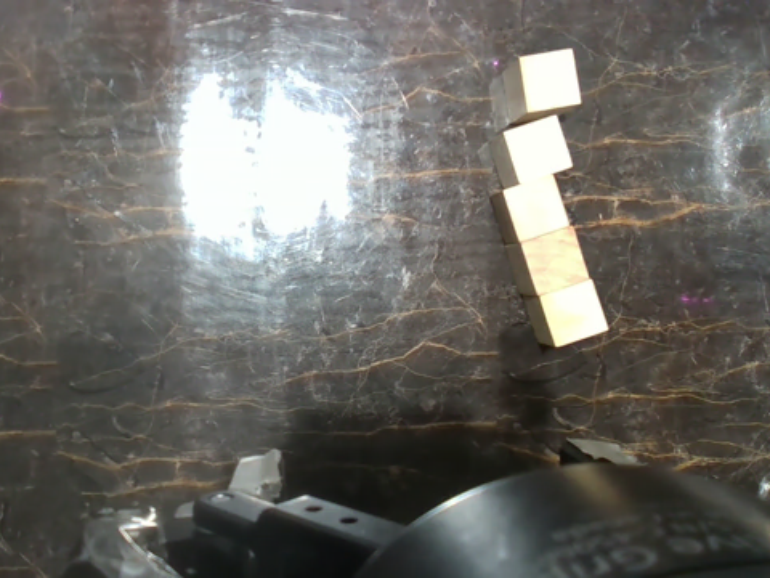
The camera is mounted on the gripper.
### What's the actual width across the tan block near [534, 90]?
About 1.3 in

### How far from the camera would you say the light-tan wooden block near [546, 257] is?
About 15.5 in

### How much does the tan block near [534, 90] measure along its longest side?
About 1.9 in

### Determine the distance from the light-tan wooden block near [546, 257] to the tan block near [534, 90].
About 3.5 in

